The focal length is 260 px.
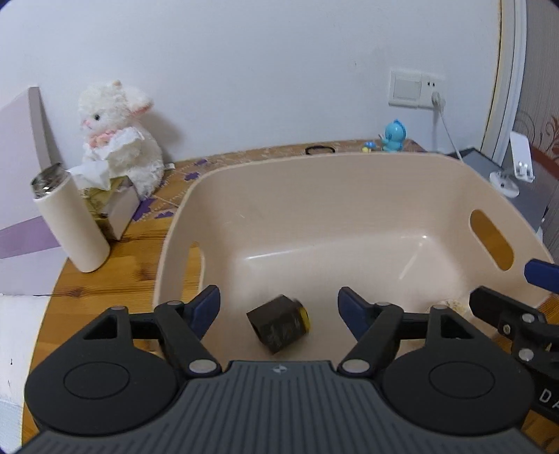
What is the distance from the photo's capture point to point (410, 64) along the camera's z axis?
1.494 feet

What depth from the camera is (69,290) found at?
0.278m

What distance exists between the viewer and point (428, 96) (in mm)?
506

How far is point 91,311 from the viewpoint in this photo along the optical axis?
25.5cm

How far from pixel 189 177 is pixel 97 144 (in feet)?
0.636

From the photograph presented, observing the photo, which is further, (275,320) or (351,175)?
(351,175)

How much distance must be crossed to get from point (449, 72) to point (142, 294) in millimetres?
782

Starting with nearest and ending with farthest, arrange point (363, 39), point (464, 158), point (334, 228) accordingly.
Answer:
point (334, 228), point (363, 39), point (464, 158)

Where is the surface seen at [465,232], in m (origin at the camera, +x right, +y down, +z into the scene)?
(0.215, 0.005, 0.247)

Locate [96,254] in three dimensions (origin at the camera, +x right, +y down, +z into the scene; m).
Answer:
(-0.261, 0.038, 0.301)

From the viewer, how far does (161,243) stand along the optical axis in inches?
13.49

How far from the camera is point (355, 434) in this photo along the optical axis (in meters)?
0.037

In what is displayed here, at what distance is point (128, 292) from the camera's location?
0.915 ft

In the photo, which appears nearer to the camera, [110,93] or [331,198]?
[331,198]

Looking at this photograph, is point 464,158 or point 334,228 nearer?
point 334,228

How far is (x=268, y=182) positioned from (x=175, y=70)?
352mm

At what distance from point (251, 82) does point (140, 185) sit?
288 millimetres

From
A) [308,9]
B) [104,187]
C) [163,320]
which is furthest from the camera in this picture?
[308,9]

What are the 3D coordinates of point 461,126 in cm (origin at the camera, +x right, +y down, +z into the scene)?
(52.1, -29.1, 57.5)

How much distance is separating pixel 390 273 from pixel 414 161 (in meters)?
0.129

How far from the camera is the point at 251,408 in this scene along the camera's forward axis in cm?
4.5

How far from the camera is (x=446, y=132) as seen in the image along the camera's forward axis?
22.96 inches

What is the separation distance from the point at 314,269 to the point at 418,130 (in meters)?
0.523
